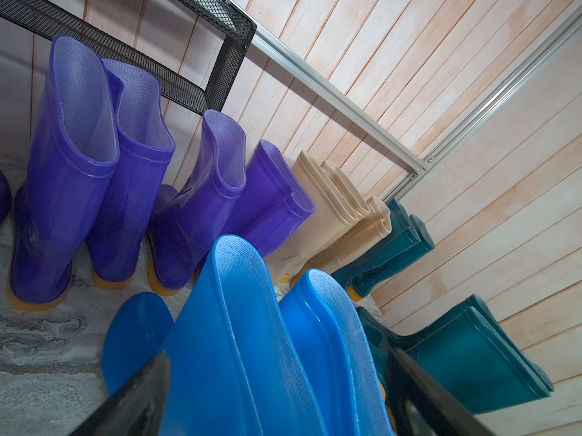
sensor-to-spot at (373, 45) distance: 539mm.
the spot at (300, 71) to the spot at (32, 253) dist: 484mm.
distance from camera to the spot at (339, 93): 537mm.
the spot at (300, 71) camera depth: 486mm.
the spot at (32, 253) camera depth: 238mm.
